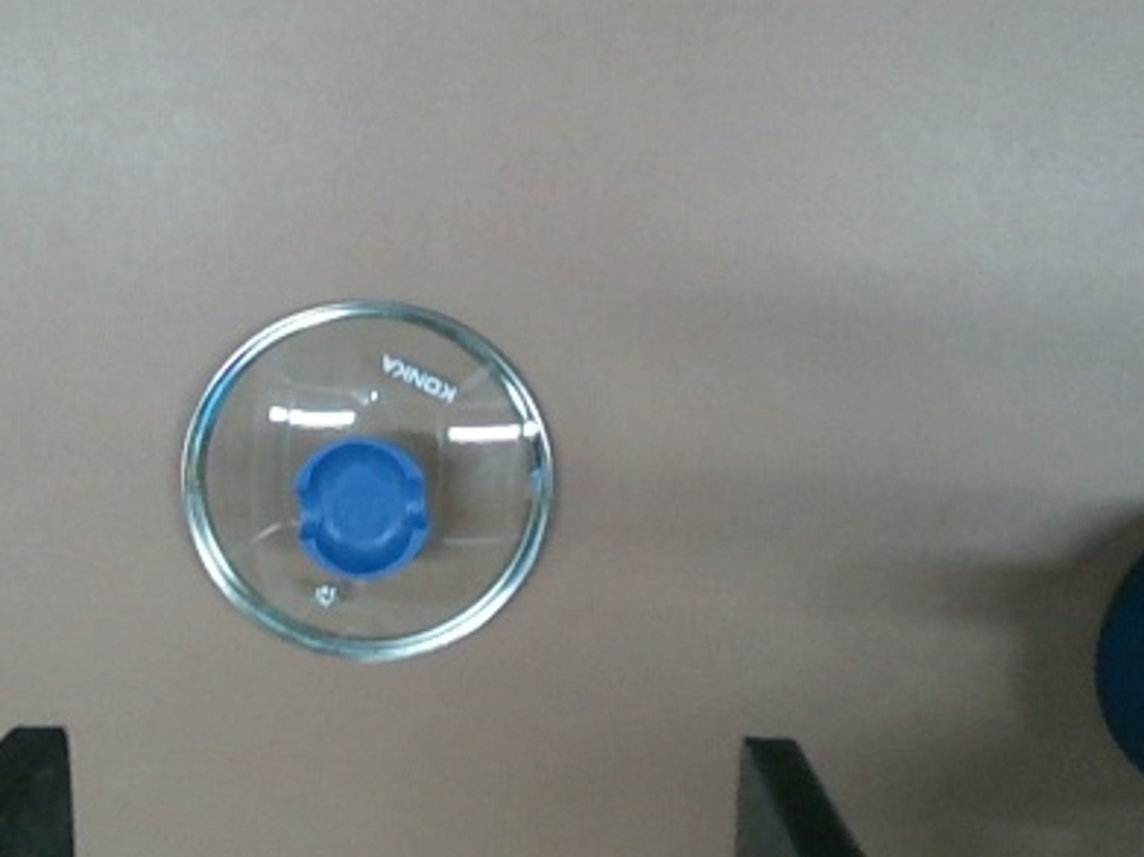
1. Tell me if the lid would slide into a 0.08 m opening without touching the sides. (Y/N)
N
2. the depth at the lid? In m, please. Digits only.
0.485
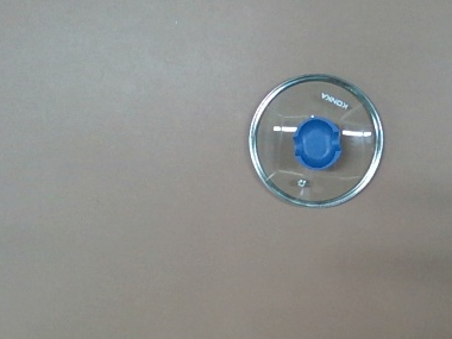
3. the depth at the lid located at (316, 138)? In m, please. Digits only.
0.548
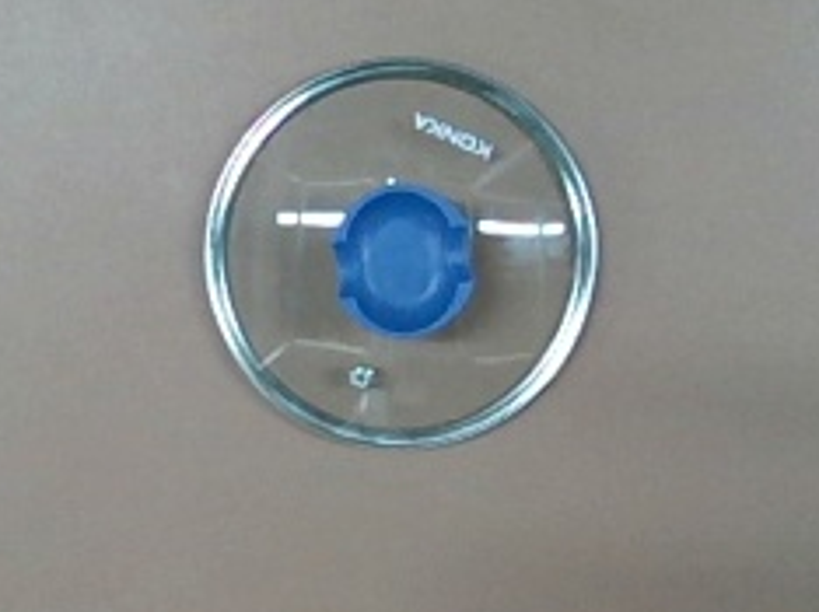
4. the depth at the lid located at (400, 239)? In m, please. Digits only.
0.550
